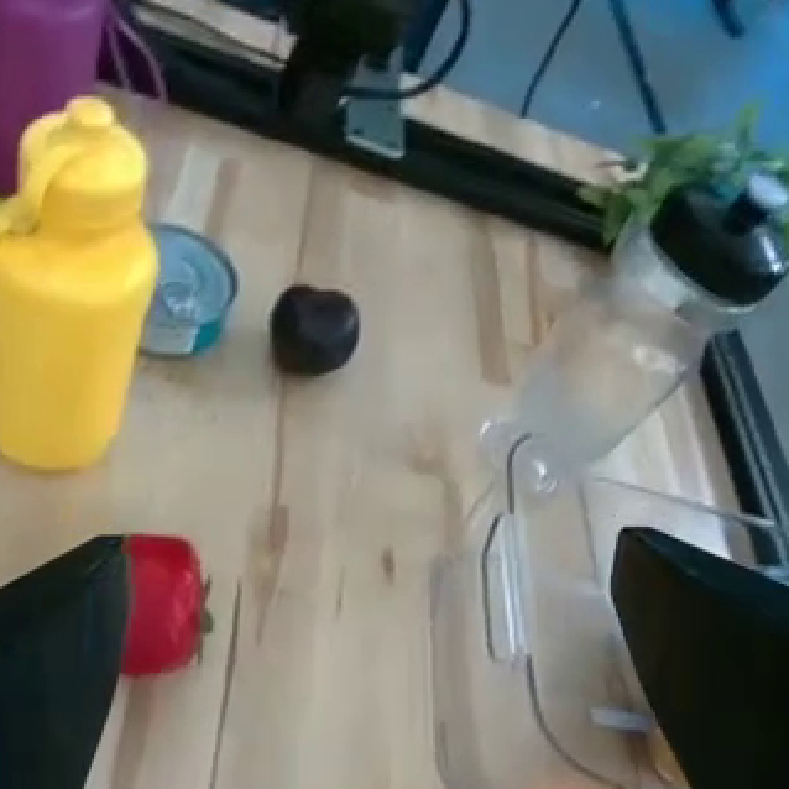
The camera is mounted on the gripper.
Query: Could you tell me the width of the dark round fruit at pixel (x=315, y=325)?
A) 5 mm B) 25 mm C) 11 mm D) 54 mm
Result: D
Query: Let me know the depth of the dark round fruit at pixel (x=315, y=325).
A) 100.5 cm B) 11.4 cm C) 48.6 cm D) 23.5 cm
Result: C
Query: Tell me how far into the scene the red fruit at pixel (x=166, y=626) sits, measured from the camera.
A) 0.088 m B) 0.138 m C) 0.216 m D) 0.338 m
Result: D
